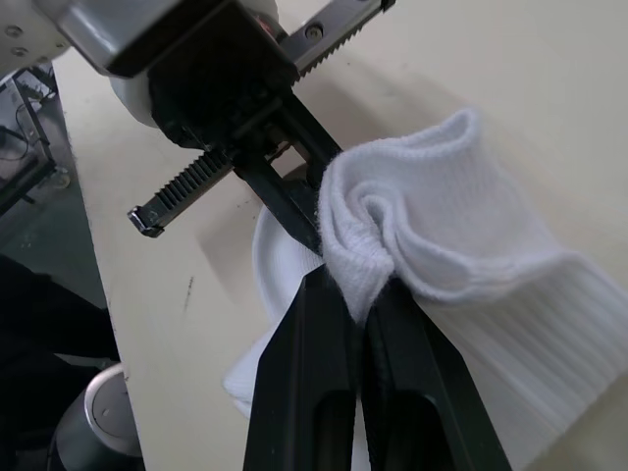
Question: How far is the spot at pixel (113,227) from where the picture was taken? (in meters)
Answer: Roughly 0.235 meters from the viewpoint.

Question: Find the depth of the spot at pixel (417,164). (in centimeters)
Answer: The spot at pixel (417,164) sits about 9.4 centimeters away.

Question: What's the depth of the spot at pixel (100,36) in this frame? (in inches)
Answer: Roughly 3.2 inches from the viewpoint.

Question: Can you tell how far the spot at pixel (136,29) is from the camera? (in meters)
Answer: 0.081 meters or so.

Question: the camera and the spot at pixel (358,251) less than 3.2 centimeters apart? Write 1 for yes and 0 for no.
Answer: 0

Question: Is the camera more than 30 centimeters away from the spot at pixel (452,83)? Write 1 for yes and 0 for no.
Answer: 0

